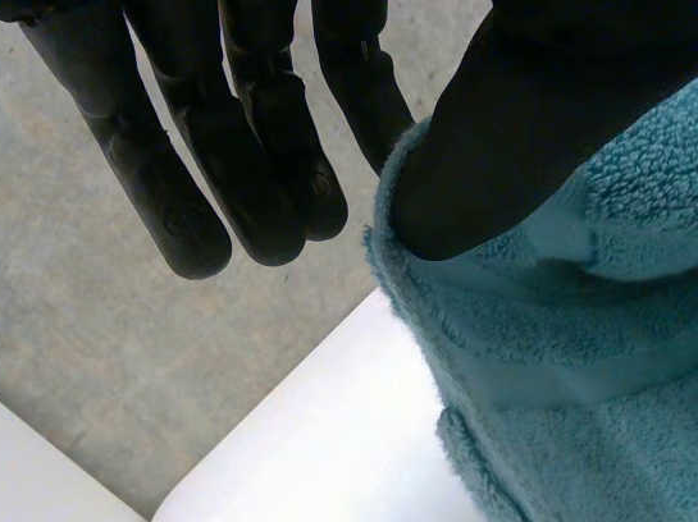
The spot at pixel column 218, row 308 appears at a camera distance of 0.662 meters.
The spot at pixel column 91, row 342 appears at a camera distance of 0.620 meters.
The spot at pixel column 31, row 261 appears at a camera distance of 0.594 meters.
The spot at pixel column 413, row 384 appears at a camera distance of 0.485 meters.
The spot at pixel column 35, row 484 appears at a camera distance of 0.517 meters.
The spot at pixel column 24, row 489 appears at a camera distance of 0.499 meters.
